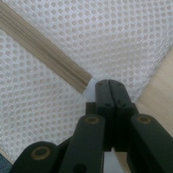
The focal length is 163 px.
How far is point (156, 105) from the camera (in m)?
0.110
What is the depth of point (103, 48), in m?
0.109
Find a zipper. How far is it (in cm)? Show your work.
Location: (28, 49)
Edges: (25, 47), (38, 31)
Span in pixels = sqrt((38 - 25)^2 + (47 - 31)^2) = 21 px
Real span: about 1.5 cm
Depth = focal length * real span / span in pixels = 163 * 1.5 / 21 = 11.6 cm
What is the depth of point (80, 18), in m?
0.112
